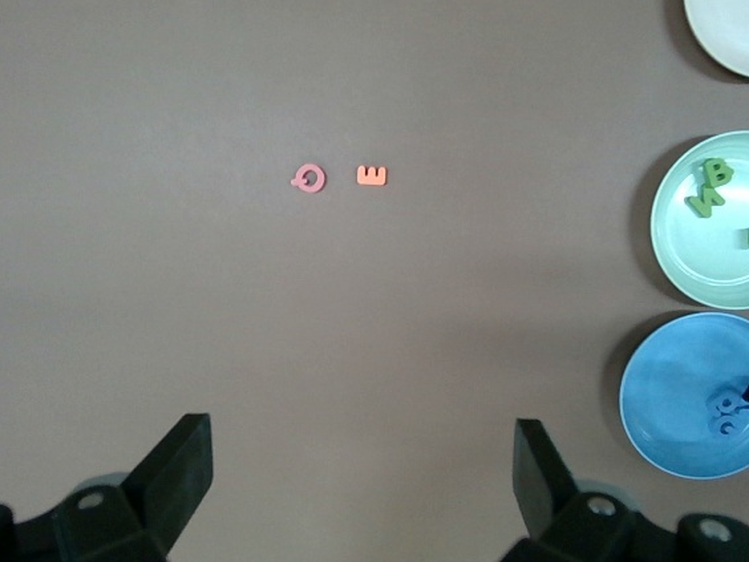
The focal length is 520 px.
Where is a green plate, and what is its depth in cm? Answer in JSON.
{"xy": [705, 257], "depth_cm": 59.1}
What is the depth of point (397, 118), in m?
0.586
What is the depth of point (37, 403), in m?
0.624
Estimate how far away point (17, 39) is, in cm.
58.5
